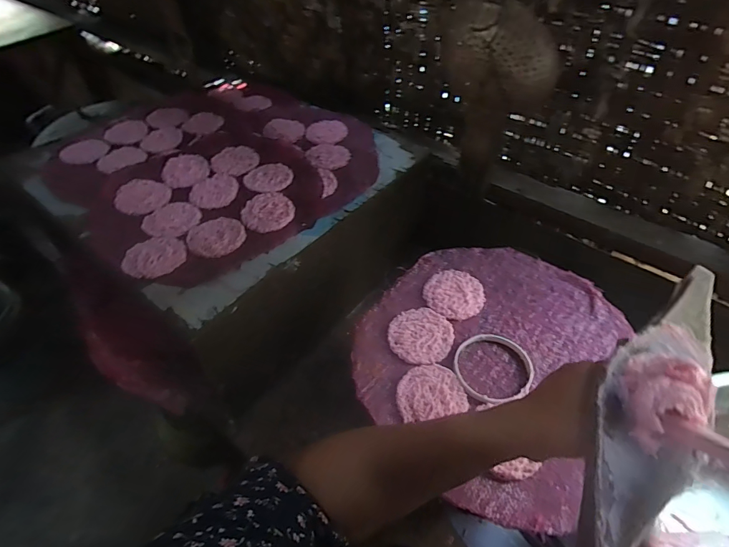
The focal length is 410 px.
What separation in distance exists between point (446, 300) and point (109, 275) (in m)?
0.619

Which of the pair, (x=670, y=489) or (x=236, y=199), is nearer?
(x=670, y=489)

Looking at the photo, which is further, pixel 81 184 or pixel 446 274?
pixel 81 184

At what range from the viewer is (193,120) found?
2.687ft

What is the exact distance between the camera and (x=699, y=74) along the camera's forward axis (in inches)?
24.11

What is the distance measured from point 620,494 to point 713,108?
677 millimetres

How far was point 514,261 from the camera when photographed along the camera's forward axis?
1.948 feet

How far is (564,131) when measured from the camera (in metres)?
0.786

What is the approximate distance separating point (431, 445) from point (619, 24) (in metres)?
0.706

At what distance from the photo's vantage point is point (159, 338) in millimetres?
781

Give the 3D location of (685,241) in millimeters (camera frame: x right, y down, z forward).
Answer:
(548, -56, 700)

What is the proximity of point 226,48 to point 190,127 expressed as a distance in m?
0.635

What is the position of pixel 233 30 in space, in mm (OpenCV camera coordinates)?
(-385, -712, 1190)

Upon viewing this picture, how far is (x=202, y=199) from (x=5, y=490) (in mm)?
1249

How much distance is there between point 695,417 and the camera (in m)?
0.229

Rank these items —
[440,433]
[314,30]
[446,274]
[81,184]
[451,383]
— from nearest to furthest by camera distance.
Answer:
1. [440,433]
2. [451,383]
3. [446,274]
4. [81,184]
5. [314,30]

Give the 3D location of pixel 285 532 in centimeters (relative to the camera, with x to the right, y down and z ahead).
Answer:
(-5.1, 16.7, 26.3)

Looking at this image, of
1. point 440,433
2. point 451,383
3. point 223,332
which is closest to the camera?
point 440,433

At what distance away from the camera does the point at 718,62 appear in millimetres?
591

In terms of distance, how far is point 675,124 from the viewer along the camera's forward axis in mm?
670

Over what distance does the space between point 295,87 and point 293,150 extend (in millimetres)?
519

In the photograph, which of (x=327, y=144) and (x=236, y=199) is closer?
(x=236, y=199)

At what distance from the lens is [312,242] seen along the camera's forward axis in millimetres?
594
